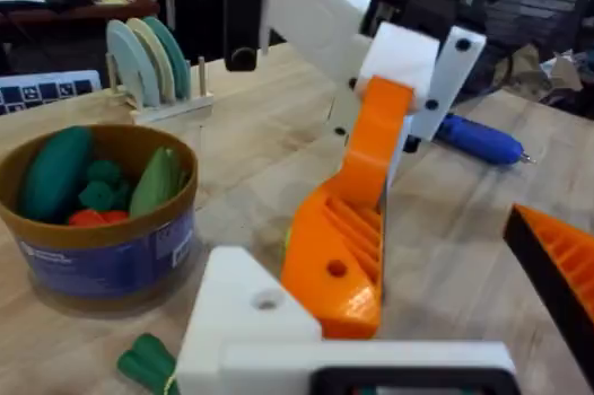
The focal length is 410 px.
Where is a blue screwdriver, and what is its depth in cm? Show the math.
Location: (483, 141)
Opposite edges: (481, 158), (492, 129)
Apparent size = sqrt((492 - 481)^2 + (158 - 129)^2) = 31 px
Physical size: about 4.5 cm
Depth = focal length * physical size / apparent size = 410 * 4.5 / 31 = 59.5 cm
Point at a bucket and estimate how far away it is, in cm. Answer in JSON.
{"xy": [107, 261], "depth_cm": 27.2}
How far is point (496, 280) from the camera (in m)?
0.411
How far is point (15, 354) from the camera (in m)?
0.281
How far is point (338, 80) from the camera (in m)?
0.278
